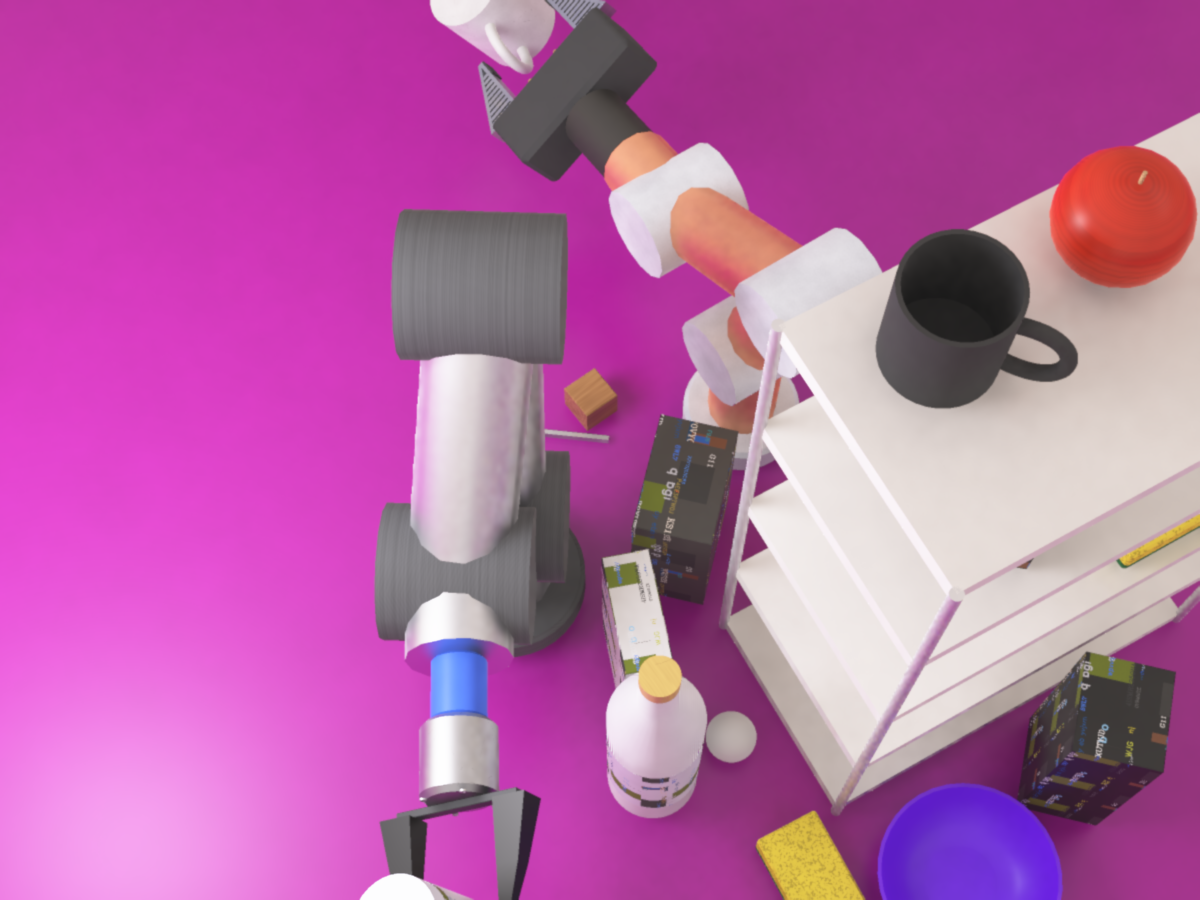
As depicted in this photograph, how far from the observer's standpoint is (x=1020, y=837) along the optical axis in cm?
145.1

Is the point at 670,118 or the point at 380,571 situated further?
the point at 670,118

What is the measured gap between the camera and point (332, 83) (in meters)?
1.775

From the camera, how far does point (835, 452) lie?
1.139m

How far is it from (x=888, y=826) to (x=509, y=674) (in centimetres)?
34.7

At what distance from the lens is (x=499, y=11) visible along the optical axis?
1.591 m

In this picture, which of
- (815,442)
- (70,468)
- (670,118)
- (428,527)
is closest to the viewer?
(815,442)

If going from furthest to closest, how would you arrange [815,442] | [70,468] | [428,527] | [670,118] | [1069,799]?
1. [670,118]
2. [70,468]
3. [1069,799]
4. [428,527]
5. [815,442]

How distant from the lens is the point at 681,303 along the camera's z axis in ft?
5.489

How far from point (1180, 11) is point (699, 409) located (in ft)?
2.246

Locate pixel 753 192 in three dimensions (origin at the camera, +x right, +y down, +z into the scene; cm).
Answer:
(15.0, -25.2, 172.1)

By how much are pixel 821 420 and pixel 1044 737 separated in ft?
1.409

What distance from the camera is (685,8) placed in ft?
5.931

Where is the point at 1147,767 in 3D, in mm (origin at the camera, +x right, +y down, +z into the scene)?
(403, 233, 1293)

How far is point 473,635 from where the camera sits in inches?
50.31

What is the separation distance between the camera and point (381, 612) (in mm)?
1301

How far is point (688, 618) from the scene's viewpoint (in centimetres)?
155.0

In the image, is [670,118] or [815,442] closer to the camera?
[815,442]

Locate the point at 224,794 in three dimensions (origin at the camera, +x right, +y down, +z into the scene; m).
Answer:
(-0.319, 0.292, 1.492)

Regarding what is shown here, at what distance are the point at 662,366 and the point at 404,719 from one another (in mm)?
407

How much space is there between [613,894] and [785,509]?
0.393 m

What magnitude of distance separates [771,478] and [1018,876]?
0.406m

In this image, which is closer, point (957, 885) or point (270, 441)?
point (957, 885)
